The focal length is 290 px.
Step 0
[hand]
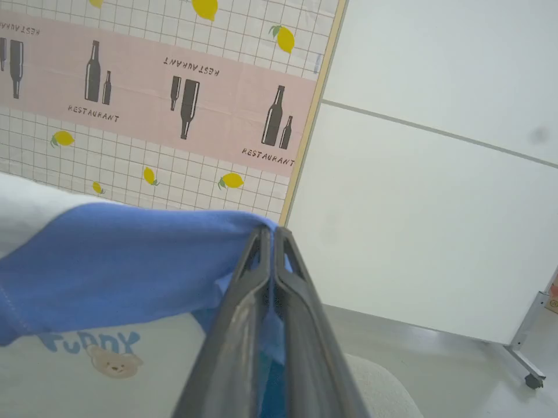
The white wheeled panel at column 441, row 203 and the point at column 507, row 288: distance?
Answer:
roughly 0.503 metres
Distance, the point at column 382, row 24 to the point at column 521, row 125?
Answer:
roughly 0.633 metres
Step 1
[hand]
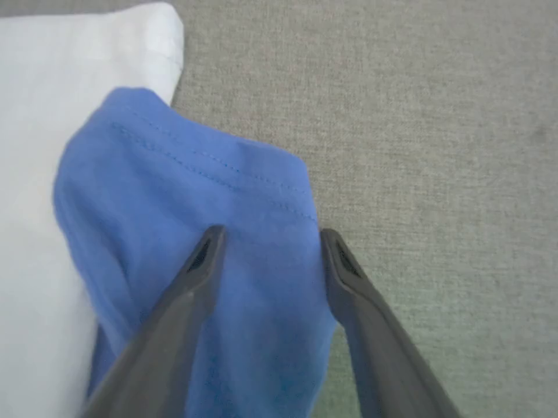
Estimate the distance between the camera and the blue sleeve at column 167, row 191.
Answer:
roughly 0.091 metres
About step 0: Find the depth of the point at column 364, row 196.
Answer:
roughly 1.135 metres
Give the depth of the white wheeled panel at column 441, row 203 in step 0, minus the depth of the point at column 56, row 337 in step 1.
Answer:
1.061 metres
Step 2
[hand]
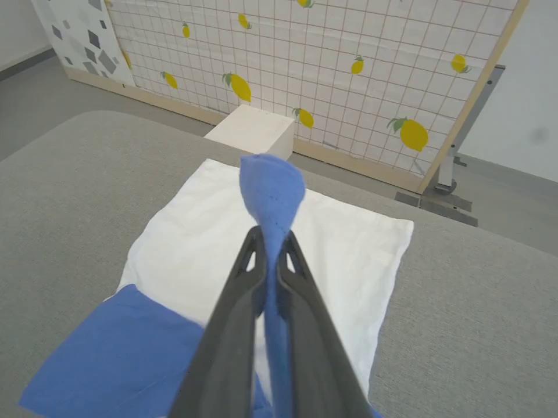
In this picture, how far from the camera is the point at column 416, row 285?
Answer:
roughly 0.362 metres
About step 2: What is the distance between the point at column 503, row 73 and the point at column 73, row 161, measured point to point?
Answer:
roughly 1.055 metres
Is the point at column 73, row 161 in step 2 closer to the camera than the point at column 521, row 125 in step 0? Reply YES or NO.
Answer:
YES
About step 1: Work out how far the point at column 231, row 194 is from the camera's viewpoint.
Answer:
roughly 0.095 metres
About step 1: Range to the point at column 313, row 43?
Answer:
roughly 0.118 metres
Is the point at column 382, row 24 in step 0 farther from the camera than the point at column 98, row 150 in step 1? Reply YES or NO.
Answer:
YES
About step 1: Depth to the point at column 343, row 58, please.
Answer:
roughly 0.118 metres
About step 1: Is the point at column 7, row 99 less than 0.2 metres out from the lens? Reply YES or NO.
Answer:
YES
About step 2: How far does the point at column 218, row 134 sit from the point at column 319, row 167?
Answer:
roughly 0.379 metres
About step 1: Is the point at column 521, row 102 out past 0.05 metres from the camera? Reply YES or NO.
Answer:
YES
